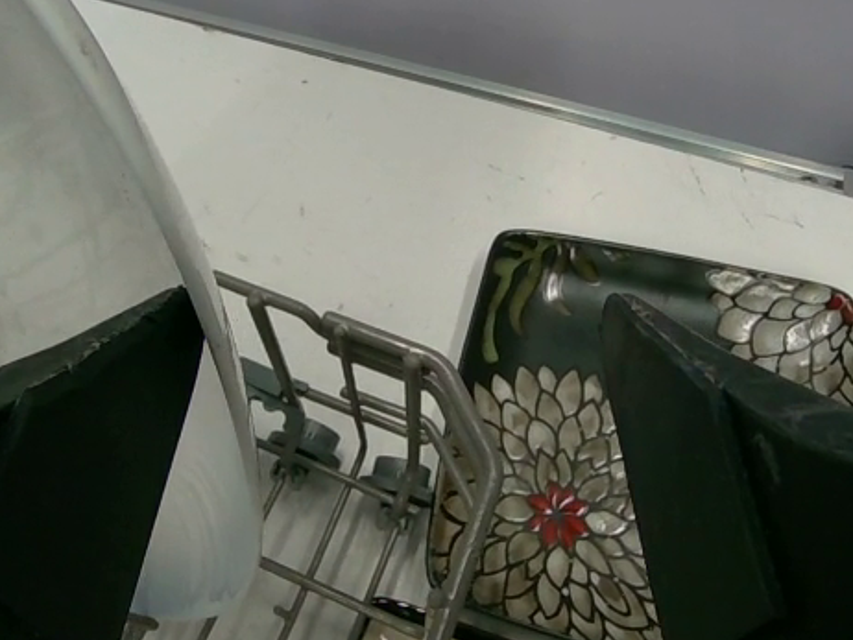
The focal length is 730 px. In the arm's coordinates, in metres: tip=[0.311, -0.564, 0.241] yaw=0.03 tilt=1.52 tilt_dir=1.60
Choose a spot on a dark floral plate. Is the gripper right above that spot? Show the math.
Dark floral plate: at (560, 572)
Spot straight below the gripper: (414, 552)
Error right in the picture: about 0.064 m
Error up in the picture: about -0.011 m
Picture right, in the arm's axes = (cos(yaw), sin(yaw)) = (cos(0.03), sin(0.03)) = (1.000, 0.030)
Picture up, in the arm's axes = (-sin(yaw), cos(yaw)) = (-0.030, 1.000)
Move = error right * picture right + error up * picture up = 0.064 * (1.000, 0.030) + (-0.011) * (-0.030, 1.000) = (0.064, -0.009) m
Goal = tip + move = (0.311, -0.564) + (0.064, -0.009) = (0.375, -0.573) m
Distance to move = sqrt(0.064^2 + (-0.009)^2) = 0.065 m
Lined up (within 0.02 m)? 0.065 >= 0.02, so no
